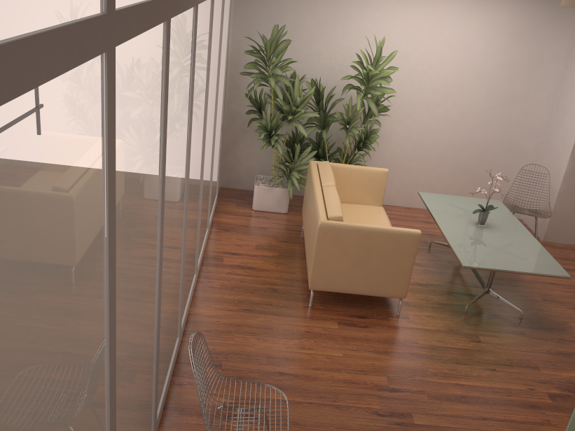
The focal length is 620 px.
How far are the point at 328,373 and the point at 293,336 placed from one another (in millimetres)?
512

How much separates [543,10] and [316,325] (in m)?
4.71

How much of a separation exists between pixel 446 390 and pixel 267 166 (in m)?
4.15

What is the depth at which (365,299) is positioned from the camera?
221 inches

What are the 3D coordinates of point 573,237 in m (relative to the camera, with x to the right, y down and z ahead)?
(3.45, 0.27, 7.50)

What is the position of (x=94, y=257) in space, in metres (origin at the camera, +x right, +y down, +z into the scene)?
(-0.57, 0.13, 1.82)

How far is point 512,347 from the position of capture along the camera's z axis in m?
5.13

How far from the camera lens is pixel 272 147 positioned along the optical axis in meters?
7.78

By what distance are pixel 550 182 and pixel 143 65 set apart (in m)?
6.38

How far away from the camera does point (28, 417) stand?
1351 millimetres

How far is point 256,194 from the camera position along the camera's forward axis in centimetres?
726

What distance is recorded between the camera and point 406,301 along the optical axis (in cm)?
567

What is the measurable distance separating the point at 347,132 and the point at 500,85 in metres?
2.04

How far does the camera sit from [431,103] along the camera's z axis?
25.0 ft

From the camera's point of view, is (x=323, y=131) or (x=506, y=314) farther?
(x=323, y=131)

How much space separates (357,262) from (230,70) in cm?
331

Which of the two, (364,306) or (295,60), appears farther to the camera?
(295,60)

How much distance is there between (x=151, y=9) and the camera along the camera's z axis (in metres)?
2.33

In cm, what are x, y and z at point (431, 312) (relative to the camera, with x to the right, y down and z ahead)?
(130, 87, 553)

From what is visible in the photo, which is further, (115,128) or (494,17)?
(494,17)

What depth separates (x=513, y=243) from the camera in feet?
19.0

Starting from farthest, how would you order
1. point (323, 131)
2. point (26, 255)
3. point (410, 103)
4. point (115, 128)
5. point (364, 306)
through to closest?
1. point (410, 103)
2. point (323, 131)
3. point (364, 306)
4. point (115, 128)
5. point (26, 255)

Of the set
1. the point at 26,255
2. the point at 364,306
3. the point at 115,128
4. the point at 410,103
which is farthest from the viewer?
the point at 410,103
